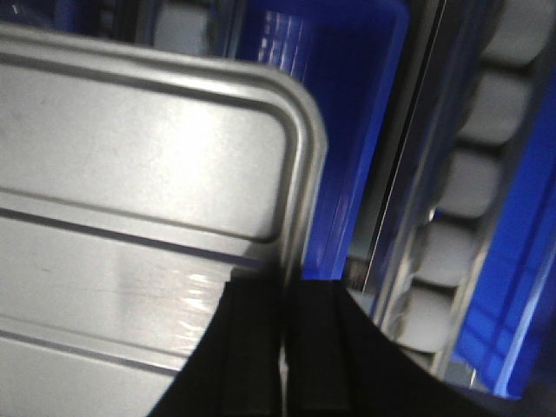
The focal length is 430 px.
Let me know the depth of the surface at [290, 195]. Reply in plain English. The distance between the lens and the surface at [290, 195] is 118 mm.
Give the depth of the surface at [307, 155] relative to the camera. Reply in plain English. The image puts the surface at [307, 155] at a depth of 114 mm.
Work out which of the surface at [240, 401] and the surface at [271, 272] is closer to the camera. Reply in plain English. Of the surface at [240, 401] and the surface at [271, 272], the shallower in depth is the surface at [240, 401].
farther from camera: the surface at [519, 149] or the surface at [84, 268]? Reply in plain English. Out of the surface at [519, 149] and the surface at [84, 268], the one further from the camera is the surface at [519, 149].
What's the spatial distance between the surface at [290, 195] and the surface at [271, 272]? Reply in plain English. The estimated distance from the surface at [271, 272] to the surface at [290, 195] is 22 mm.
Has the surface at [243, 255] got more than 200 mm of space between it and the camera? Nope
